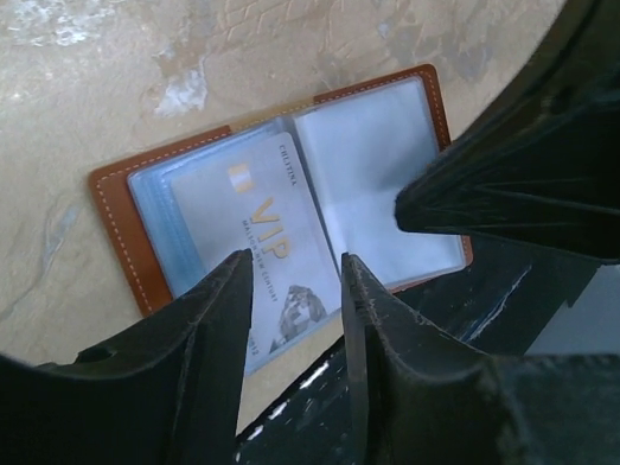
- approach-axis distance from fingertips to the pale VIP card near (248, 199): 1.6 inches
- lateral correction for the pale VIP card: left
